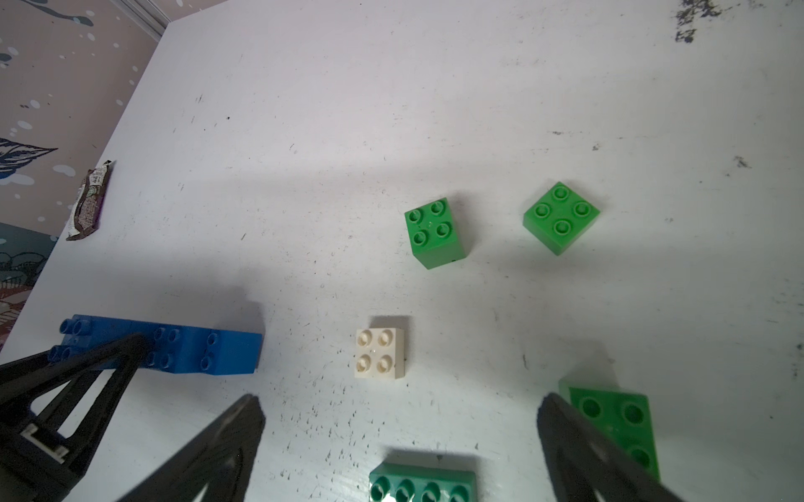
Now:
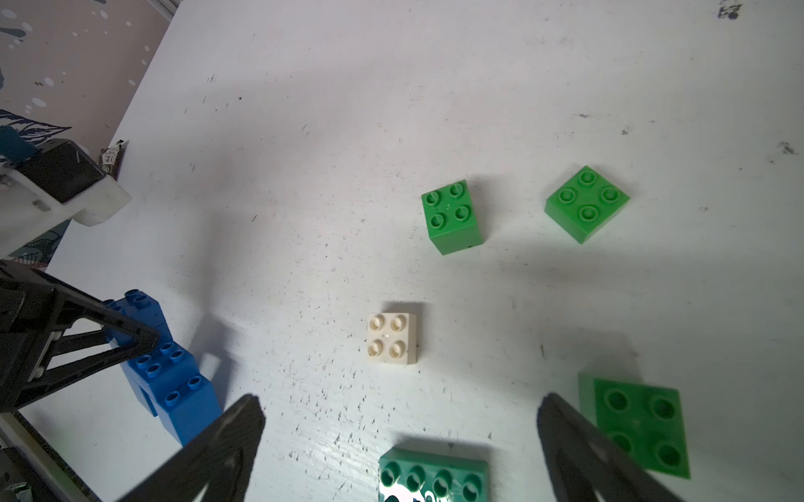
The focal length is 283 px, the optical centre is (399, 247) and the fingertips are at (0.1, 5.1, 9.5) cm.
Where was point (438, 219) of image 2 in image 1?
[421, 236]
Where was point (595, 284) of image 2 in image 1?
[571, 294]
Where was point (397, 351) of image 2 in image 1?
[384, 366]
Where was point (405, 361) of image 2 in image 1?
[393, 375]
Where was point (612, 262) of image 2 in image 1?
[586, 272]
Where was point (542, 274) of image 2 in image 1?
[522, 286]
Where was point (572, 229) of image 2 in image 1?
[548, 242]
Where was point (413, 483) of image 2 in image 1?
[402, 497]
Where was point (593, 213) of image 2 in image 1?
[566, 227]
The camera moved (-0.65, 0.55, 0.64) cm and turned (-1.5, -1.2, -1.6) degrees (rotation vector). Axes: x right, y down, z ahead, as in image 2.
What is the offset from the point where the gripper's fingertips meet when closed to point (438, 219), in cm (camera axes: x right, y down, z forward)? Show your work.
In image 1: (421, 236)
Lens distortion: small
With the camera's turn undone = (421, 236) rotated by (1.5, 1.2, 1.6) degrees = (427, 229)
Shift in x = 427 - 438 = -11 px
Pixels from centre = 427 - 399 = 28 px
Depth = (focal length * move right - pixels from centre * move ahead) / shift = (283 * (-0.65) - 28 * 0.64) / (-11) = (-183.95 - 17.92) / (-11) = -201.87 / (-11) = 18.4 cm
Right of the camera = (x - centre x) * depth / focal length = (438 - 399) * 18.4 / 283 = 2.5 cm
Down from the camera = (y - centre y) * depth / focal length = (219 - 247) * 18.4 / 283 = -1.8 cm
Offset = (right, down, depth) - fingertips = (2.5, -1.8, 18.4) - (0.1, 5.1, 9.5) = (2.4, -6.9, 8.9) cm
Between the fingers? no
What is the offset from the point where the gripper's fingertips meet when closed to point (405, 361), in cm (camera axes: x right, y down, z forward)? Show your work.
In image 1: (393, 375)
Lens distortion: small
With the camera's turn undone = (393, 375) rotated by (1.5, 1.2, 1.6) degrees = (396, 366)
Shift in x = 396 - 405 = -9 px, too small to triangulate
Depth by eye ~ 18.8 cm
Right of the camera ~ 0.4 cm
Down from the camera ~ 7.1 cm
Offset = (right, down, depth) - fingertips = (0.4, 7.1, 18.8) - (0.1, 5.1, 9.5) = (0.3, 2.0, 9.3) cm
Between the fingers? no
